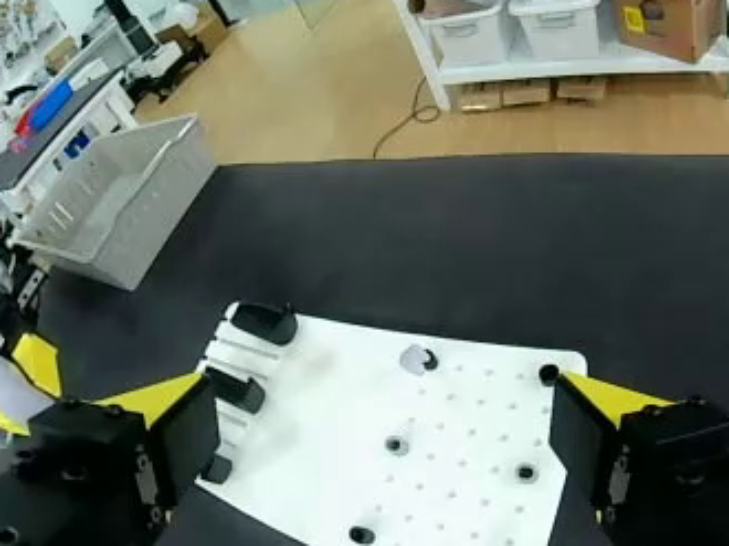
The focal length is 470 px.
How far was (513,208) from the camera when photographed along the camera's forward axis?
1.162 feet

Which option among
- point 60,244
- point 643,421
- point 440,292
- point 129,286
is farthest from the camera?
point 60,244

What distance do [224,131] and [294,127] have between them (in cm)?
58.2

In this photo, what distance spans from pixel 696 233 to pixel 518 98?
1482 mm

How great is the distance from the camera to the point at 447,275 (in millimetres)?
345

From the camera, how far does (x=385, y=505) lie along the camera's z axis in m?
0.254

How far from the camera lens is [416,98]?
6.209ft

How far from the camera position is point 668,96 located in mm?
1297

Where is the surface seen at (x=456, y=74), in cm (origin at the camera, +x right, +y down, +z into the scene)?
(33.9, -74.2, 161.6)

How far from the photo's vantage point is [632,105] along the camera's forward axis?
1354mm

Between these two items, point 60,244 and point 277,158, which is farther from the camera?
point 277,158

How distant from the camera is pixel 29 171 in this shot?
1304 millimetres

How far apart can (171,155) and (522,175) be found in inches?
16.11

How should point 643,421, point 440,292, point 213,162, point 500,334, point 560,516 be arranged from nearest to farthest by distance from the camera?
point 643,421, point 560,516, point 500,334, point 440,292, point 213,162

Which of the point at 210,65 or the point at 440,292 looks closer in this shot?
the point at 440,292

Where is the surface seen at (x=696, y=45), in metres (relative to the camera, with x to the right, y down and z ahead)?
(1.041, -0.688, 1.060)

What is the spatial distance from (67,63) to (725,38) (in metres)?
4.893

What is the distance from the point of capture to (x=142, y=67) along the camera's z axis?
10.958 ft

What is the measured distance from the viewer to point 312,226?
44.6cm

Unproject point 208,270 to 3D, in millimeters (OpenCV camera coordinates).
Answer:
(-164, 0, 475)

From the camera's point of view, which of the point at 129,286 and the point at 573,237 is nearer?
the point at 573,237

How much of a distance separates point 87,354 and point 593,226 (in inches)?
21.50

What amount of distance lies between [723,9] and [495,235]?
1613 mm
